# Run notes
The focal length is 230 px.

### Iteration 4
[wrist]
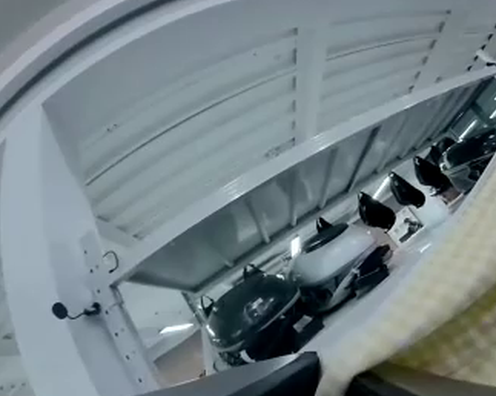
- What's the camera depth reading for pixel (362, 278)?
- Approx. 502 millimeters
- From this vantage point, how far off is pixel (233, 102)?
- Approx. 1714 millimeters
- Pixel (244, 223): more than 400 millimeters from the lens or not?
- Yes
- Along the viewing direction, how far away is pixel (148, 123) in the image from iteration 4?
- Approx. 1509 millimeters

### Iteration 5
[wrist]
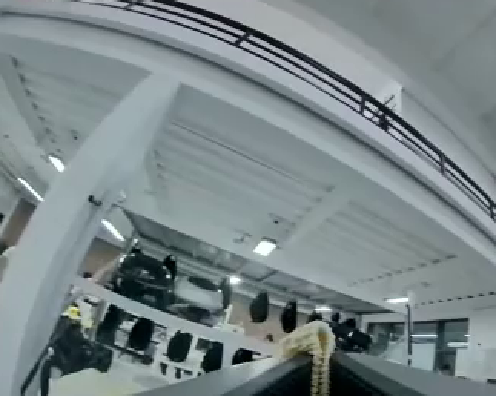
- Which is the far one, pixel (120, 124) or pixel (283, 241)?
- Pixel (283, 241)

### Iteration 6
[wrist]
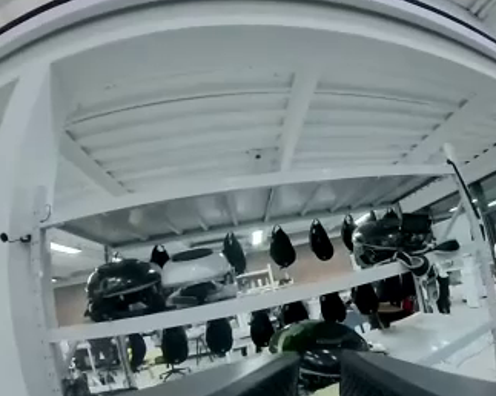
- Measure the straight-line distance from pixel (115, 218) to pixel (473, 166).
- Approx. 5133 millimeters
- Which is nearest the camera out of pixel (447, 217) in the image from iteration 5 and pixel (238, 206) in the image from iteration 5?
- Pixel (447, 217) in the image from iteration 5
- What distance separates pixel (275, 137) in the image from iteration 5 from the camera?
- Approx. 1553 millimeters
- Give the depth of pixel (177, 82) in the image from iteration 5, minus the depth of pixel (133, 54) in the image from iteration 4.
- 528 millimeters
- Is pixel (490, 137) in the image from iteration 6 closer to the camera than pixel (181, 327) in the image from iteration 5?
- No
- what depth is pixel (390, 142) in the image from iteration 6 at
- Approx. 2577 millimeters
